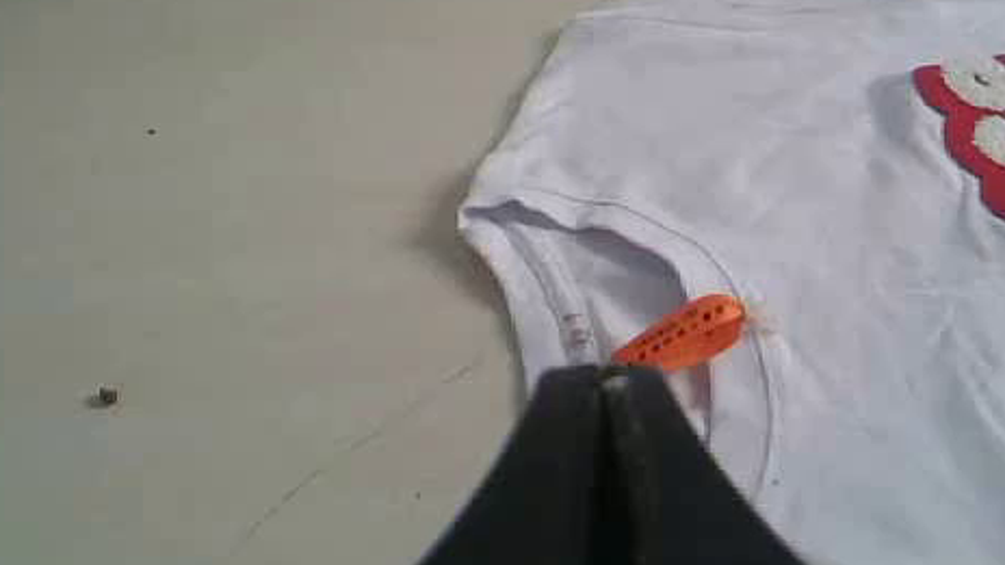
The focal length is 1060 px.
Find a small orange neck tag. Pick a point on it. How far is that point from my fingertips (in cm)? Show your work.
Where the fingertips would meet: at (604, 445), depth ≈ 12.0 cm
Small orange neck tag: at (702, 330), depth ≈ 34.9 cm
Ahead = object depth − fingertip depth = 34.9 − 12.0 = 22.9 cm
Right of the fingertips ≈ 3.6 cm
Down from the fingertips ≈ 2.3 cm
Distance = √(ahead² + right² + down²) = √(22.9² + 3.6² + 2.3²) = 23.3 cm
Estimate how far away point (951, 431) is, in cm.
33.0
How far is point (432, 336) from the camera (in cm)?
38.3
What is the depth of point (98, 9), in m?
0.62
